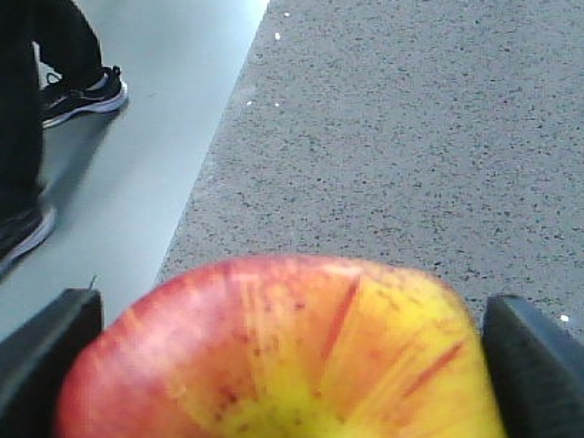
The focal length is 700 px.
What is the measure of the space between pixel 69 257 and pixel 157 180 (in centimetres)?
26.5

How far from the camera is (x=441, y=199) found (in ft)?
1.69

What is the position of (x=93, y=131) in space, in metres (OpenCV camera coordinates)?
(-0.487, -0.215, 1.730)

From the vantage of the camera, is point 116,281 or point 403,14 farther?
point 116,281

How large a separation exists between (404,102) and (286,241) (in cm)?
17.0

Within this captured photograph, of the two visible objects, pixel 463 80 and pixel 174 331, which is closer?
pixel 174 331

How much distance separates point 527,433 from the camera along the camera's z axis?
0.305ft

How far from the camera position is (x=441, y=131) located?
1.818ft

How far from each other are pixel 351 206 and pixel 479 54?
207mm

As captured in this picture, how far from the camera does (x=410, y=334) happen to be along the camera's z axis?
0.320 feet

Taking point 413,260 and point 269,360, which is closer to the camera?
point 269,360

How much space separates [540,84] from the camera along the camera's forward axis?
0.59m

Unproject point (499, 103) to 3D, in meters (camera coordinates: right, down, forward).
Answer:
(0.170, -0.095, 0.574)

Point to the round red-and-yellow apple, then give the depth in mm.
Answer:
(270, 375), 93 mm

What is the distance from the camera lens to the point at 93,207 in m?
1.59

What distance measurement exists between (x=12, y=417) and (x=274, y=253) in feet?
1.31

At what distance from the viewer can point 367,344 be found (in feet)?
0.31

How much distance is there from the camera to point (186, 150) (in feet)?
5.57
